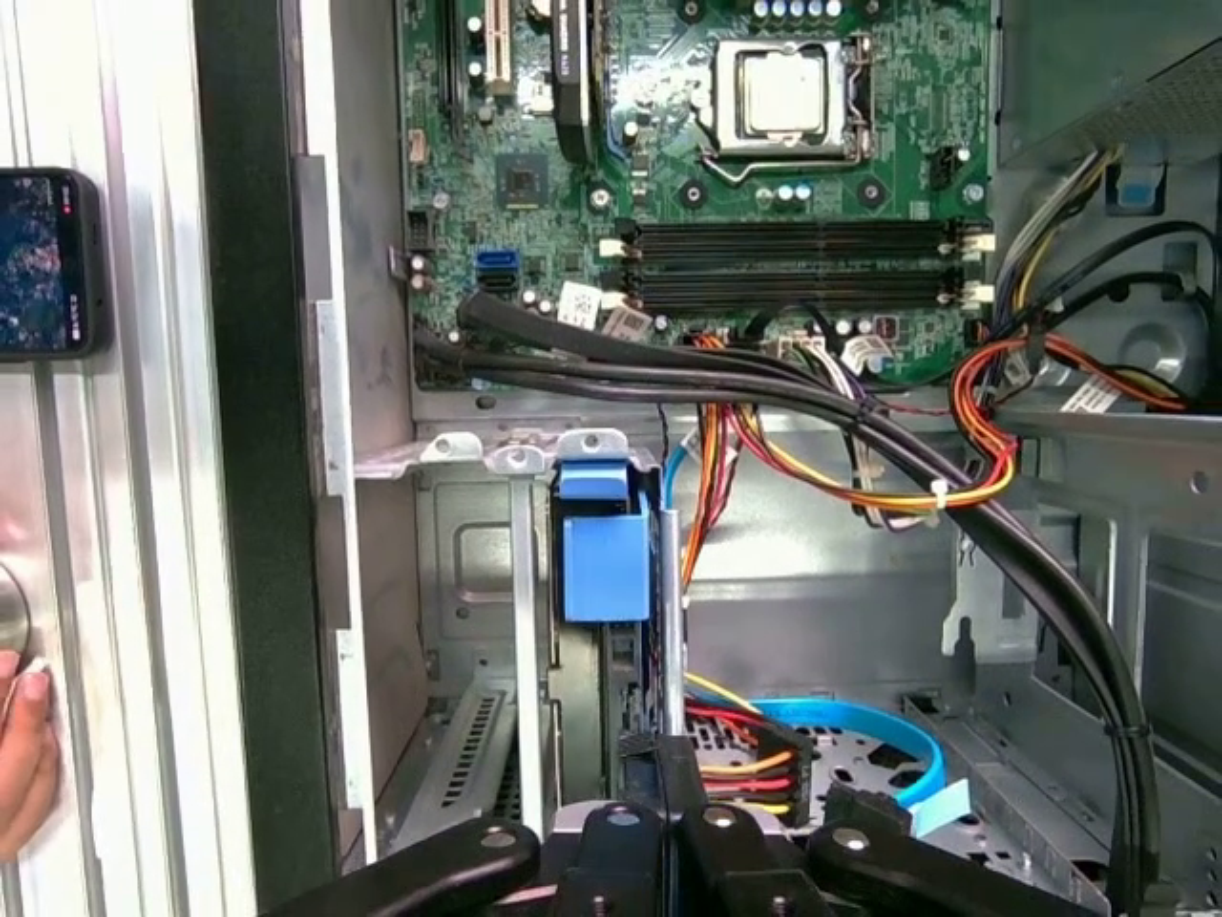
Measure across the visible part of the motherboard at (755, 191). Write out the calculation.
Physical size ≈ 24.5 cm
Edge pixels: (407, 191), (986, 191)
Size in pixels = 986 - 407 = 579 px
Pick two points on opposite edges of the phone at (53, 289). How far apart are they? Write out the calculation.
Physical size ≈ 8.0 cm
Edge pixels: (53, 169), (53, 358)
Size in pixels = 358 - 169 = 189 px
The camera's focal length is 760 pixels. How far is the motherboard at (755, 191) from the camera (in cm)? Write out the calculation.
Depth = focal length * physical size / size in pixels = 760 * 24.5 / 579 = 32.2 cm
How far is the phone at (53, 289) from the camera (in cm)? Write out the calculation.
Depth = focal length * physical size / size in pixels = 760 * 8.0 / 189 = 32.2 cm
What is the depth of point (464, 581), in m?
0.347
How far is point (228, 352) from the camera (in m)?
0.166
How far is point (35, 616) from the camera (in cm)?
35.2
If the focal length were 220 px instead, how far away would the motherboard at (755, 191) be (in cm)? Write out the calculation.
Depth = focal length * physical size / size in pixels = 220 * 24.5 / 579 = 9.3 cm
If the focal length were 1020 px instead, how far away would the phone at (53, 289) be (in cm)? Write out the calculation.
Depth = focal length * physical size / size in pixels = 1020 * 8.0 / 189 = 43.2 cm
